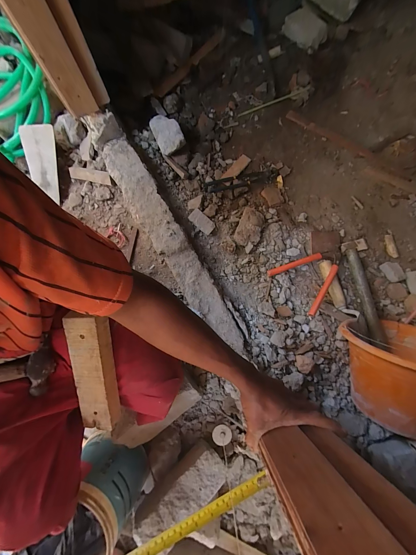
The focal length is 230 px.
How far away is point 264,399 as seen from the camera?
37.6 cm

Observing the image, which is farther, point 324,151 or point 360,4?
point 360,4

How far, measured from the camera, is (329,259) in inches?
25.03

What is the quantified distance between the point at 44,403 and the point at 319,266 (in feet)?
2.207

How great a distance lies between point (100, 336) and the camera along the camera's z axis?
14.16 inches

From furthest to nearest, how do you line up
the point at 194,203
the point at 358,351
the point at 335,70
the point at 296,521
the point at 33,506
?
the point at 335,70 > the point at 194,203 > the point at 358,351 > the point at 33,506 > the point at 296,521

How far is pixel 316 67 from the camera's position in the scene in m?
0.761

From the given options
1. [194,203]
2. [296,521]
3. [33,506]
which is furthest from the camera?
[194,203]

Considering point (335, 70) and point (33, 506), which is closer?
point (33, 506)

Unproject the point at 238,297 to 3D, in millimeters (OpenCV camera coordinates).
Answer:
(84, 56, 638)

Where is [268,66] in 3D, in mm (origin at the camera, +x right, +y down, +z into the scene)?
(196, -683, 756)

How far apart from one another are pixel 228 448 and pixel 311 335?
0.351 meters

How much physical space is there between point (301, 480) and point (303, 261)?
19.34 inches

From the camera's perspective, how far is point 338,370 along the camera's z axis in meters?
0.592

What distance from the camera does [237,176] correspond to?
0.686m

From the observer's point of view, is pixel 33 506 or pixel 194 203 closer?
pixel 33 506

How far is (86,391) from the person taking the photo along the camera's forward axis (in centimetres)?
39.3

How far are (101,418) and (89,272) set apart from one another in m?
0.321

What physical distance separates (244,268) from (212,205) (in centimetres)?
20.3

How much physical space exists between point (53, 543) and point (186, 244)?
2.087 ft

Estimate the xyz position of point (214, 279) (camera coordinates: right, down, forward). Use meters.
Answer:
(0.017, 0.006, 0.630)

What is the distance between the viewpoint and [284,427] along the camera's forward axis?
1.202 ft

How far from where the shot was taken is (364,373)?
491 millimetres
